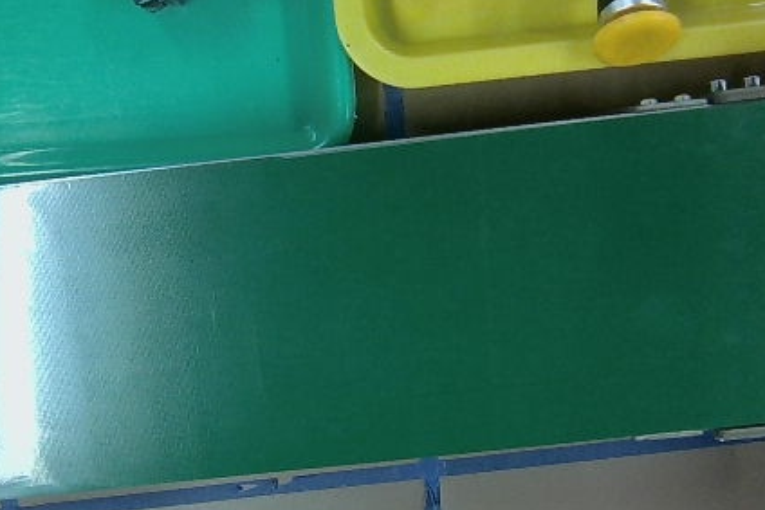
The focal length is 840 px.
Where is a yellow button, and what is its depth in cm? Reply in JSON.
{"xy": [635, 36], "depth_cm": 37.3}
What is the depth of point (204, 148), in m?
0.43
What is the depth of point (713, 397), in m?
0.39
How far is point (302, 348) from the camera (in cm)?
39.2
